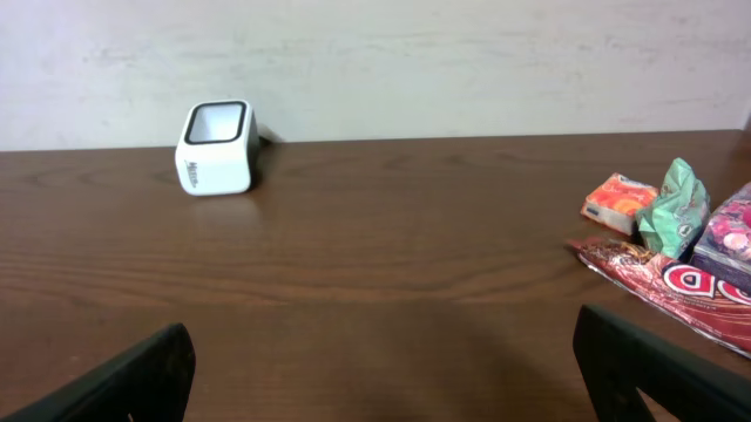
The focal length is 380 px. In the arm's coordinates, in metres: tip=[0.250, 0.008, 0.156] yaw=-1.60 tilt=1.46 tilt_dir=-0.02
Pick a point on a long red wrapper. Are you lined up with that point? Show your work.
Long red wrapper: pixel (702, 300)
Going straight down, the gripper lands: below the picture
Gap right in the picture ≈ 0.244 m
Gap up in the picture ≈ 0.148 m
Picture right, in the arm's axes = (cos(yaw), sin(yaw)) = (cos(-1.60), sin(-1.60)) = (-0.029, -1.000)
Picture up, in the arm's axes = (-sin(yaw), cos(yaw)) = (1.000, -0.029)
Move = gap right * picture right + gap up * picture up = 0.244 * (-0.029, -1.000) + 0.148 * (1.000, -0.029) = (0.141, -0.248) m
Goal = tip + move = (0.250, 0.008) + (0.141, -0.248) = (0.391, -0.240) m
Distance to move = sqrt(0.141^2 + (-0.248)^2) = 0.285 m
Lined up (within 0.02 m)? 0.285 >= 0.02, so no
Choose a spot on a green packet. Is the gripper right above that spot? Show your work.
Green packet: pixel (671, 220)
Going straight down, the gripper lands: below the picture
Gap right in the picture ≈ 0.256 m
Gap up in the picture ≈ 0.217 m
Picture right, in the arm's axes = (cos(yaw), sin(yaw)) = (cos(-1.60), sin(-1.60)) = (-0.029, -1.000)
Picture up, in the arm's axes = (-sin(yaw), cos(yaw)) = (1.000, -0.029)
Move = gap right * picture right + gap up * picture up = 0.256 * (-0.029, -1.000) + 0.217 * (1.000, -0.029) = (0.210, -0.262) m
Goal = tip + move = (0.250, 0.008) + (0.210, -0.262) = (0.460, -0.254) m
Distance to move = sqrt(0.210^2 + (-0.262)^2) = 0.336 m
Lined up (within 0.02 m)? 0.336 >= 0.02, so no
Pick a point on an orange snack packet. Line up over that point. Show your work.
Orange snack packet: pixel (622, 195)
Going straight down, the gripper lands: below the picture
Gap right in the picture ≈ 0.252 m
Gap up in the picture ≈ 0.282 m
Picture right, in the arm's axes = (cos(yaw), sin(yaw)) = (cos(-1.60), sin(-1.60)) = (-0.029, -1.000)
Picture up, in the arm's axes = (-sin(yaw), cos(yaw)) = (1.000, -0.029)
Move = gap right * picture right + gap up * picture up = 0.252 * (-0.029, -1.000) + 0.282 * (1.000, -0.029) = (0.275, -0.260) m
Goal = tip + move = (0.250, 0.008) + (0.275, -0.260) = (0.525, -0.252) m
Distance to move = sqrt(0.275^2 + (-0.260)^2) = 0.378 m
Lined up before moving (within 0.02 m)? 0.378 >= 0.02, so no
